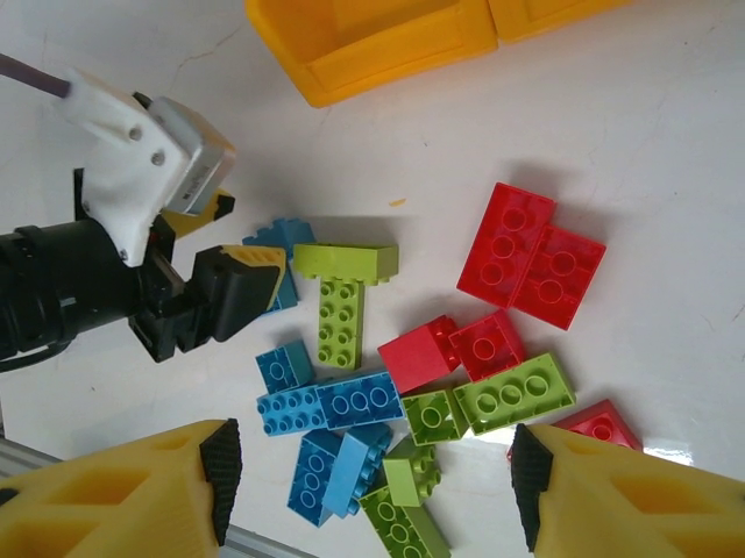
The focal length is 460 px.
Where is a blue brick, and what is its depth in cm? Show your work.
Pixel: (366, 442)
Endpoints: (338, 515), (372, 425)
Span in the image = √((372 − 338)² + (515 − 425)²) = 96 px
Real span ≈ 6.7 cm
Depth = focal length × real span / span in the image = 460 × 6.7 / 96 = 32.1 cm
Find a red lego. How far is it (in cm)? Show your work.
Pixel: (420, 357)
Endpoints: (413, 330), (437, 378)
Span in the image = √((437 − 413)² + (378 − 330)²) = 54 px
Real span ≈ 3.1 cm
Depth = focal length × real span / span in the image = 460 × 3.1 / 54 = 26.4 cm
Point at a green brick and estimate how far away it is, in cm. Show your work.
Pixel: (531, 390)
Endpoints: (466, 415), (565, 377)
Span in the image = √((565 − 466)² + (415 − 377)²) = 106 px
Real span ≈ 6.5 cm
Depth = focal length × real span / span in the image = 460 × 6.5 / 106 = 28.2 cm
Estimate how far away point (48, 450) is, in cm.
56.8
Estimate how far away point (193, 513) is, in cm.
7.3
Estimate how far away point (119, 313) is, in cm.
24.0
